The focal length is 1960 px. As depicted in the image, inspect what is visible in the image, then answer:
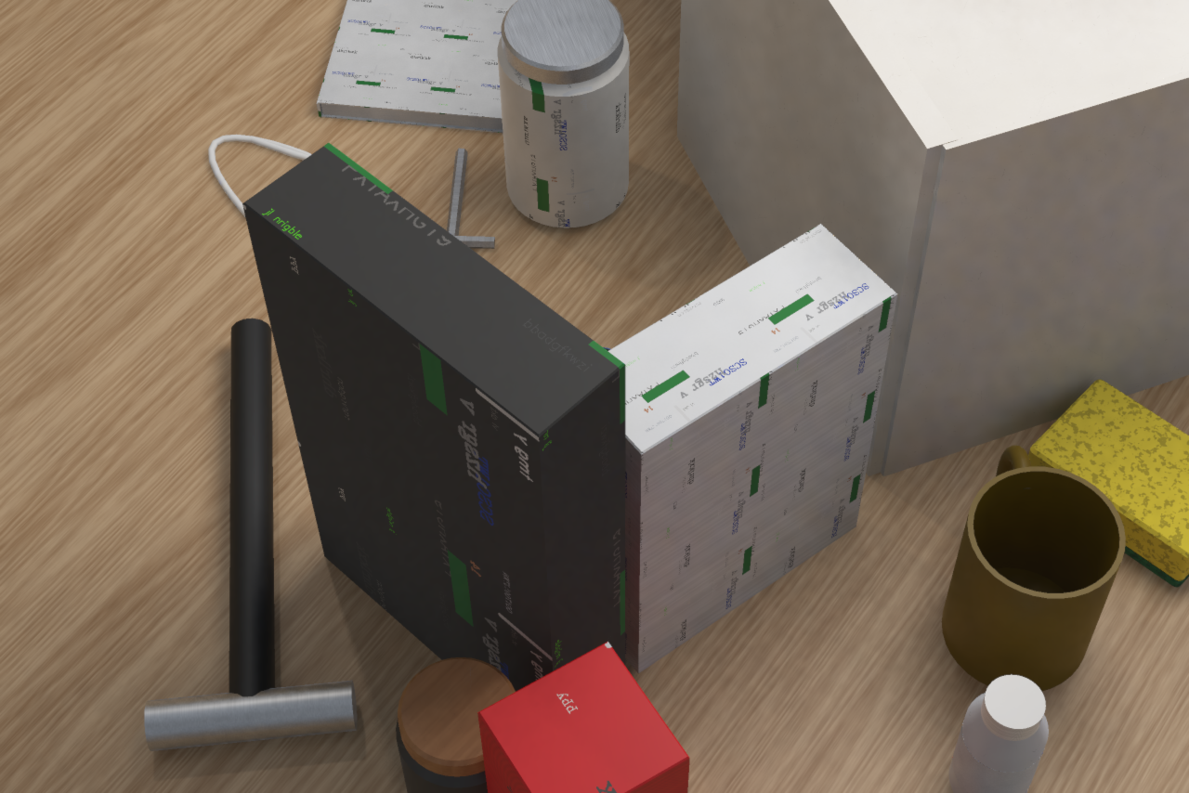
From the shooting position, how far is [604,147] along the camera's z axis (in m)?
1.218

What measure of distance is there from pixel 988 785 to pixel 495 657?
0.858 ft

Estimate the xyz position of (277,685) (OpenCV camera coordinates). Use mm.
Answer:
(-175, 160, 1078)

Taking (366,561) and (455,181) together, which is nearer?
(366,561)

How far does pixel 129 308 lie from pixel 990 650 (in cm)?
57.5

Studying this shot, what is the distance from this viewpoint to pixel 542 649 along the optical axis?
3.142 ft

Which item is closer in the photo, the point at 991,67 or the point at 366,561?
the point at 991,67

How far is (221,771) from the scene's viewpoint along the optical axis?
1048mm

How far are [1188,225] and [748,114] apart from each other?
0.264 meters

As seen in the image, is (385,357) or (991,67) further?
(991,67)

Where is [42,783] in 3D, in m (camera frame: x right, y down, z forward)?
(-0.295, 0.207, 1.045)

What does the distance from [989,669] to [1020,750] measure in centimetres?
8.9

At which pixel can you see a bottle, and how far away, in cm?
(1000, 738), 97.3 cm

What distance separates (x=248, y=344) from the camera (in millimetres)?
1188

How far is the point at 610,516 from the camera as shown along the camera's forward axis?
35.77 inches

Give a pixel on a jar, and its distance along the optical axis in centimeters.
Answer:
[447,725], 92.8 centimeters

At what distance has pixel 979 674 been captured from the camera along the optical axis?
1069 mm

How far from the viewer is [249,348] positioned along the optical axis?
1.186m

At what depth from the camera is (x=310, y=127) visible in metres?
1.331
